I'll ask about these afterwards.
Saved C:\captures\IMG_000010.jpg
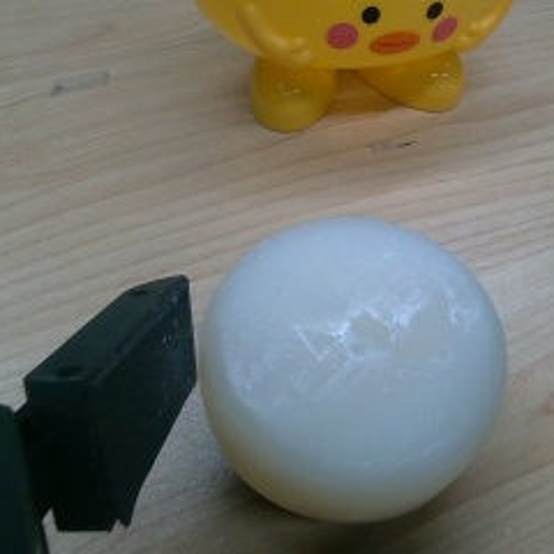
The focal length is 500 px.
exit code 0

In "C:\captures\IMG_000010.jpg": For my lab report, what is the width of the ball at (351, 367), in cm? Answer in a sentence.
I'd say 6.1 cm.

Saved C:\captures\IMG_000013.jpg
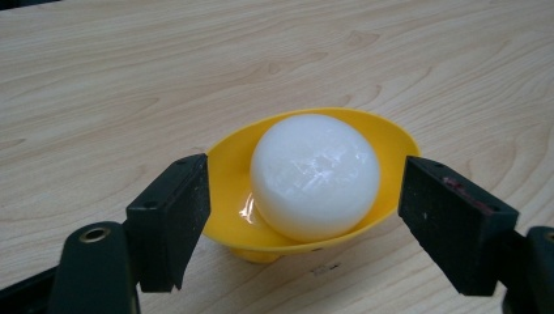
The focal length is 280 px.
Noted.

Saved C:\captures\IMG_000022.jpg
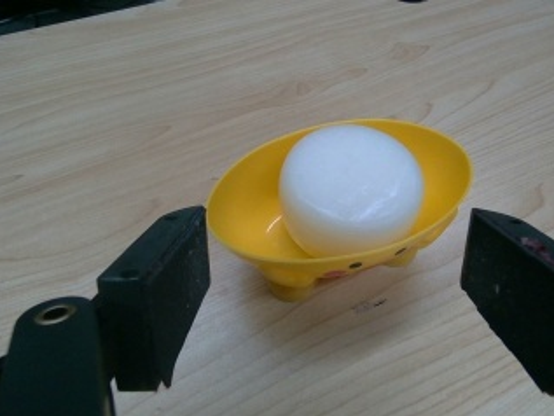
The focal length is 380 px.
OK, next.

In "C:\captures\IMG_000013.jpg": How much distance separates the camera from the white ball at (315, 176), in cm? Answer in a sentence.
Its depth is about 13.3 cm.

